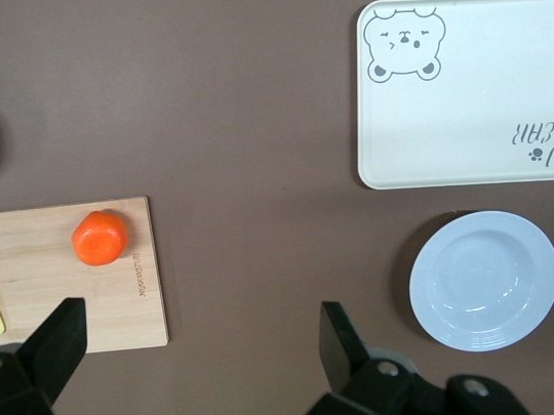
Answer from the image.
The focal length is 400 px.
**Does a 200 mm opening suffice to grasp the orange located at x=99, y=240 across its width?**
Yes

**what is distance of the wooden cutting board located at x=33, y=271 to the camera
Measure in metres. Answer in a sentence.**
Relative to the camera, the wooden cutting board located at x=33, y=271 sits at a depth of 0.598 m.

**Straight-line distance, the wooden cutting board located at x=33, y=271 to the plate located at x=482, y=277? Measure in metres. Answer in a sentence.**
The distance from the wooden cutting board located at x=33, y=271 to the plate located at x=482, y=277 is 0.686 m.

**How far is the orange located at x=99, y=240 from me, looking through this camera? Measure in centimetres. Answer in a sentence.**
From the lens, the orange located at x=99, y=240 is about 53.1 cm away.

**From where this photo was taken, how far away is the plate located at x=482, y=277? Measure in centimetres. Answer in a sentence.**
The range from the camera to the plate located at x=482, y=277 is 60.5 cm.

